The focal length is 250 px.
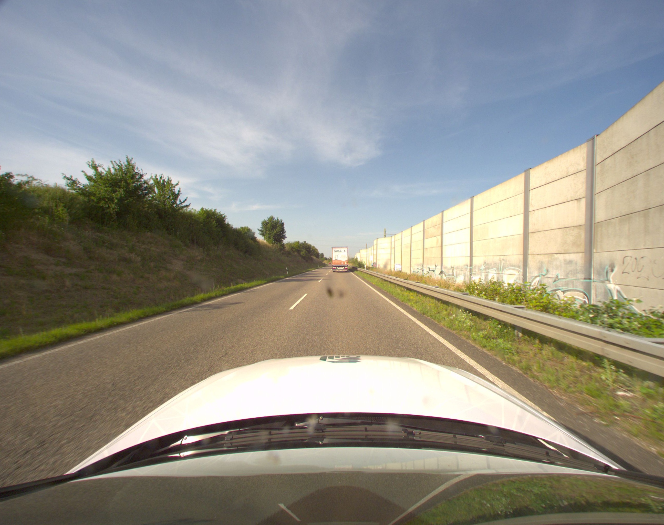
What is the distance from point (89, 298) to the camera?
29.4 ft

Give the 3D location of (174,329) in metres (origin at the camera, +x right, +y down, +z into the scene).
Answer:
(-3.87, 1.61, 5.92)

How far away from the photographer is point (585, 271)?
8916 millimetres

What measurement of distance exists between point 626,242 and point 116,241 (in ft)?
73.2

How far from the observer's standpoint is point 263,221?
185 feet

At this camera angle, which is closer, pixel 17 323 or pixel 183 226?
pixel 17 323

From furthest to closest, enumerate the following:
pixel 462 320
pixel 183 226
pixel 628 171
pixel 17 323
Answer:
1. pixel 183 226
2. pixel 628 171
3. pixel 17 323
4. pixel 462 320

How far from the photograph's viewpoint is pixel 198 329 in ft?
19.4

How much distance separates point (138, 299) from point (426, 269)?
927 inches

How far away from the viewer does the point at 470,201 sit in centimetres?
1723

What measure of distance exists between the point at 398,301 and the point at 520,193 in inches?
341

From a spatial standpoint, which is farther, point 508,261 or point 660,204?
point 508,261

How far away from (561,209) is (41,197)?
21199mm

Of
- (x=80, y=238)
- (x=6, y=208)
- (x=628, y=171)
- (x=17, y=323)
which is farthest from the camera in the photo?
(x=80, y=238)

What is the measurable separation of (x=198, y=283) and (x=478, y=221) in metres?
18.6

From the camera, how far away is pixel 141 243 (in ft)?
52.4

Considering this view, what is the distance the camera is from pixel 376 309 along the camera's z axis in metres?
8.36

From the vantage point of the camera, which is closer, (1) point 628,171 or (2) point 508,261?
(1) point 628,171

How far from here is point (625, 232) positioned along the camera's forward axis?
716cm

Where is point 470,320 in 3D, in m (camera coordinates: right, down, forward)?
(3.41, 1.49, 6.32)

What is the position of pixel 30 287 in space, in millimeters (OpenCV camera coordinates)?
(-9740, 819, 7903)

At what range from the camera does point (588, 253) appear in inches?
349

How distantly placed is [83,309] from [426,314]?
35.9ft
